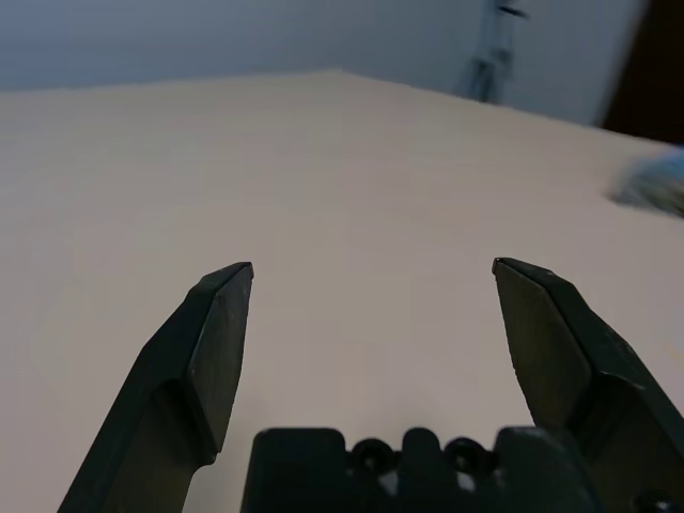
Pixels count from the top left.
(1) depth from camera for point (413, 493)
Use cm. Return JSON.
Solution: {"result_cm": 5.6}
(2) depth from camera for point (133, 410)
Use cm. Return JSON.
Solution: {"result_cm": 6.8}
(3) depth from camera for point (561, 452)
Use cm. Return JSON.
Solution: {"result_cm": 6.0}
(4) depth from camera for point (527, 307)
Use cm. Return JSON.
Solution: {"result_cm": 10.6}
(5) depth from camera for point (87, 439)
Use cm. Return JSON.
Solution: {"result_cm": 16.5}
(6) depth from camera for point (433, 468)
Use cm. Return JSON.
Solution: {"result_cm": 5.9}
